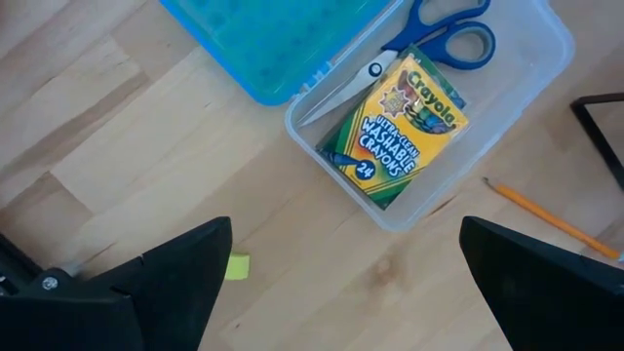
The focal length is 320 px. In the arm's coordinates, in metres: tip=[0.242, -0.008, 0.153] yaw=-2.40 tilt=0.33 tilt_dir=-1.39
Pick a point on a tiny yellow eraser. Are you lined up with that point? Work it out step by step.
Tiny yellow eraser: at (237, 267)
Going straight down, the gripper lands at: (292, 188)
Error right in the image ≈ -0.048 m
Error up in the image ≈ -0.067 m
Image right, in the arm's axes = (cos(yaw), sin(yaw)) = (cos(-2.40), sin(-2.40)) = (-0.737, -0.675)
Image up, in the arm's axes = (-sin(yaw), cos(yaw)) = (0.675, -0.737)
Move = error right * image right + error up * image up = -0.048 * (-0.737, -0.675) + (-0.067) * (0.675, -0.737) = (-0.010, 0.082) m
Target = tip + move = (0.242, -0.008) + (-0.010, 0.082) = (0.232, 0.074) m
Length of the move = sqrt((-0.010)^2 + 0.082^2) = 0.083 m
Lined up (within 0.02 m)? 0.083 >= 0.02, so no
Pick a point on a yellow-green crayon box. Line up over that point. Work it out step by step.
Yellow-green crayon box: at (400, 123)
Going straight down, the gripper lands at: (292, 188)
Error right in the image ≈ 0.078 m
Error up in the image ≈ 0.052 m
Image right, in the arm's axes = (cos(yaw), sin(yaw)) = (cos(-2.40), sin(-2.40)) = (-0.737, -0.675)
Image up, in the arm's axes = (-sin(yaw), cos(yaw)) = (0.675, -0.737)
Move = error right * image right + error up * image up = 0.078 * (-0.737, -0.675) + 0.052 * (0.675, -0.737) = (-0.022, -0.091) m
Target = tip + move = (0.242, -0.008) + (-0.022, -0.091) = (0.220, -0.099) m
Length of the move = sqrt((-0.022)^2 + (-0.091)^2) = 0.094 m
Lined up before the move (within 0.02 m)? 0.094 >= 0.02, so no
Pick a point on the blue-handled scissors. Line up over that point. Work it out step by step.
Blue-handled scissors: at (428, 49)
Going straight down, the gripper lands at: (292, 188)
Error right in the image ≈ 0.114 m
Error up in the image ≈ 0.117 m
Image right, in the arm's axes = (cos(yaw), sin(yaw)) = (cos(-2.40), sin(-2.40)) = (-0.737, -0.675)
Image up, in the arm's axes = (-sin(yaw), cos(yaw)) = (0.675, -0.737)
Move = error right * image right + error up * image up = 0.114 * (-0.737, -0.675) + 0.117 * (0.675, -0.737) = (-0.005, -0.163) m
Target = tip + move = (0.242, -0.008) + (-0.005, -0.163) = (0.237, -0.171) m
Length of the move = sqrt((-0.005)^2 + (-0.163)^2) = 0.163 m
Lined up before the move (within 0.02 m)? 0.163 >= 0.02, so no
